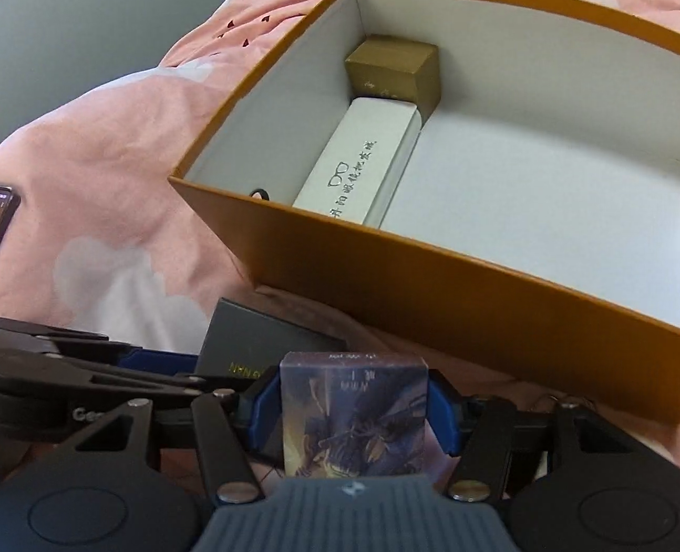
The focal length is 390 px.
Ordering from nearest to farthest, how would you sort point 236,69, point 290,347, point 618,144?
point 290,347 < point 618,144 < point 236,69

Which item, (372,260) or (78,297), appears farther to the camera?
(78,297)

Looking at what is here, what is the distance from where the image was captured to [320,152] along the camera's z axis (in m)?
0.28

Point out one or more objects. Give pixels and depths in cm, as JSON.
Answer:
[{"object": "pink blanket", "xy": [115, 152], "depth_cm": 25.2}, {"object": "open orange box", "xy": [467, 294], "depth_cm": 13.6}]

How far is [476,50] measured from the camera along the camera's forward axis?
0.827 ft

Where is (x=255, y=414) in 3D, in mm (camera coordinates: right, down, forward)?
(-22, 35, 95)

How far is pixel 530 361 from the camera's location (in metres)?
0.17

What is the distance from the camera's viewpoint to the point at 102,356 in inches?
6.96

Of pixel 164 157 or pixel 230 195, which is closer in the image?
pixel 230 195

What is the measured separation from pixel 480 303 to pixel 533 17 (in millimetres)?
213

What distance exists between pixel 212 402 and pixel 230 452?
25 millimetres

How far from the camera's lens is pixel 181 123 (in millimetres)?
268

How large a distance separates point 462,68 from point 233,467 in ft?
1.03

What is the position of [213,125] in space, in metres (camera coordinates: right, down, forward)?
(-0.064, -0.076, 0.184)

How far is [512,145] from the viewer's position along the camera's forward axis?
27.1cm

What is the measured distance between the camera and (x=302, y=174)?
271mm

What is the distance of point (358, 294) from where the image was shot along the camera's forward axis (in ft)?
0.63

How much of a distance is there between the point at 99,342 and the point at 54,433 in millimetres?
96
